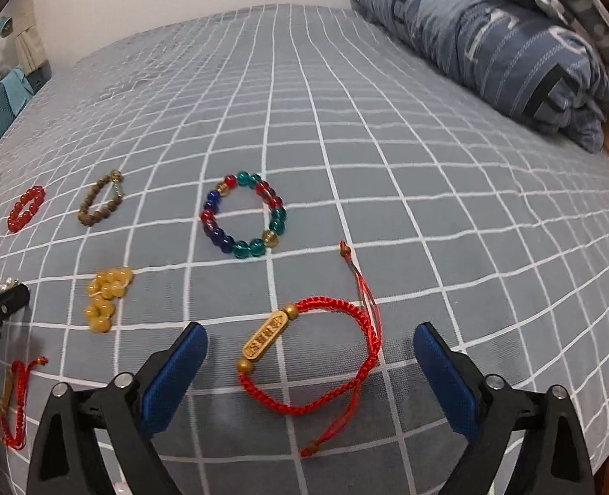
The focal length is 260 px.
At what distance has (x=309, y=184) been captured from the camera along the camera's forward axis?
0.189 metres

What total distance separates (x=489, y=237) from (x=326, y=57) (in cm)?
47.7

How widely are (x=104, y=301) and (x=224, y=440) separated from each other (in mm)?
110

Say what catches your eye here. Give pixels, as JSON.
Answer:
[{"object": "red cord bracelet", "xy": [328, 356]}]

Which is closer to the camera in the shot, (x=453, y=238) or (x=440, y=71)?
(x=453, y=238)

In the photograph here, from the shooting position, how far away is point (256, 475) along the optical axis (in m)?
0.087

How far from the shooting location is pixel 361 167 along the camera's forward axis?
7.96 inches

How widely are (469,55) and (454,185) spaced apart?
1.293 ft

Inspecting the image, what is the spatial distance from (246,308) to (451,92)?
495mm

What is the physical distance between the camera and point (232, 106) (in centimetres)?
27.7

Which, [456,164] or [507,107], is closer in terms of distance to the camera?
[456,164]

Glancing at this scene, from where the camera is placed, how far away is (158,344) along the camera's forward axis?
12.1 cm

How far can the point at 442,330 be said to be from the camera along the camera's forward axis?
12.8 cm

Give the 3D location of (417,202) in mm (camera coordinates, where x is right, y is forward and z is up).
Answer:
(83, 180, 33)

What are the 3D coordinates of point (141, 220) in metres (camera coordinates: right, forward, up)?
(-0.120, 0.167, 0.021)

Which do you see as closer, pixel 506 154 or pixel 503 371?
pixel 503 371

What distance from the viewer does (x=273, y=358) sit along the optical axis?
12.2 centimetres

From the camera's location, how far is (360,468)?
8.8 centimetres
